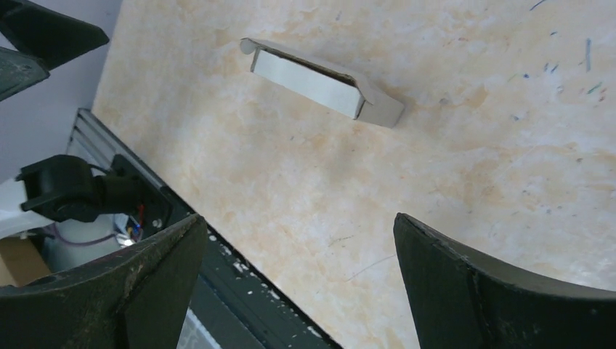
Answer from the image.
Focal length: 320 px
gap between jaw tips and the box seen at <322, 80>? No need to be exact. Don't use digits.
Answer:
Fifteen centimetres.
